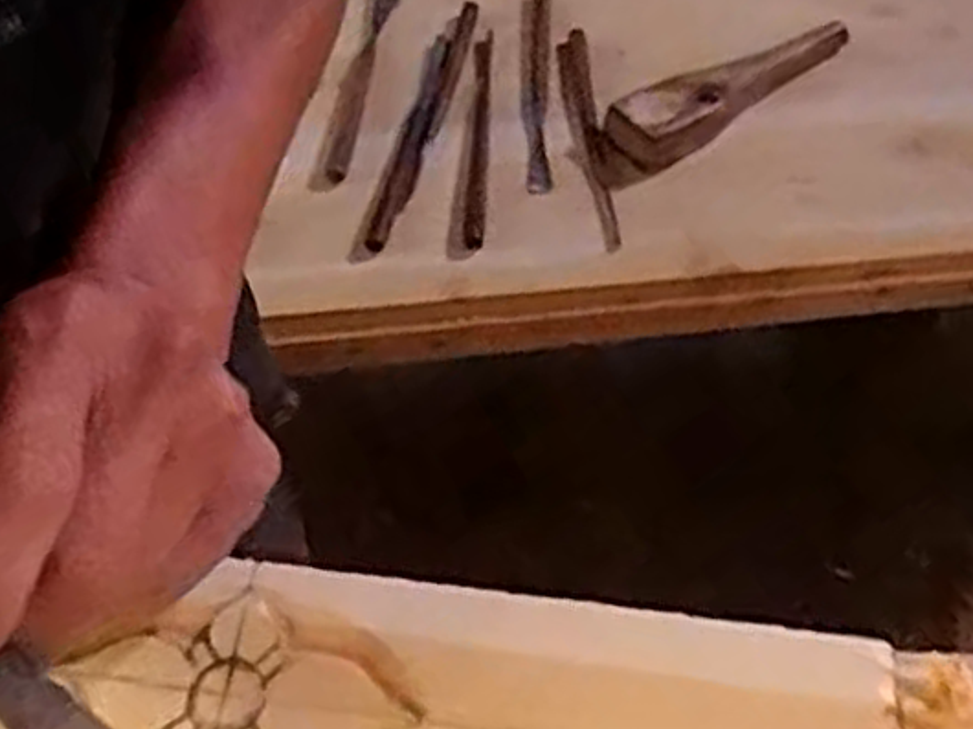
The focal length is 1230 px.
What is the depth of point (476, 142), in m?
1.073
